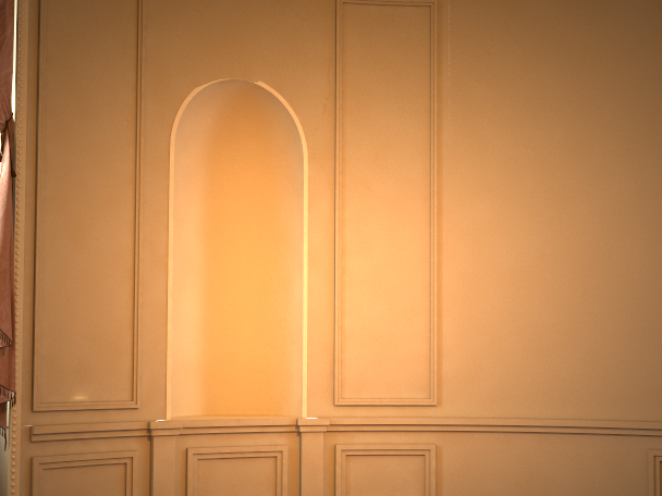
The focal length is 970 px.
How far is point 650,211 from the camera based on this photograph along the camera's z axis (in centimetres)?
639

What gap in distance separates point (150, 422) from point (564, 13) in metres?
3.90

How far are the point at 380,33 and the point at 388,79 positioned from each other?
33 cm

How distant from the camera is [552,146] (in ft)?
21.8

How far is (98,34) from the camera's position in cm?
605

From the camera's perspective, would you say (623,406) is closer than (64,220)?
No

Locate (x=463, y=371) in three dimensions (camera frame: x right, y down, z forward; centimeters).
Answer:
(90, 85, 657)

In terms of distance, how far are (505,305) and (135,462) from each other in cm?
267

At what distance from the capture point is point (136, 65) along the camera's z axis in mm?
6186

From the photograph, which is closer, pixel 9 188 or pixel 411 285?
pixel 9 188

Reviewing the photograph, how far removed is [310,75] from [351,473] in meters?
2.73

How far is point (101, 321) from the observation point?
5.87 metres

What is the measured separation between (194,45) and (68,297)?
1.88 m

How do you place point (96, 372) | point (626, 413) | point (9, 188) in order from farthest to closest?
1. point (626, 413)
2. point (96, 372)
3. point (9, 188)

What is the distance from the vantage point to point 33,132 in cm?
569

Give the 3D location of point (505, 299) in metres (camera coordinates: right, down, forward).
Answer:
(1.19, 0.35, 6.59)

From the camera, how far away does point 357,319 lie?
21.6 feet

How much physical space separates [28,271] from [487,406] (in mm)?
3116

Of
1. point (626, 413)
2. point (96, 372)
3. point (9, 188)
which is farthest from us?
point (626, 413)

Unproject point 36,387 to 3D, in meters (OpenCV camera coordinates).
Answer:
(-1.70, 0.81, 5.52)

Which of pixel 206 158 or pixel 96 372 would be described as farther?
pixel 206 158

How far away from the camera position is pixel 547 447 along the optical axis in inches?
253

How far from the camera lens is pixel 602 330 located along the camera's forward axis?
6.42 metres
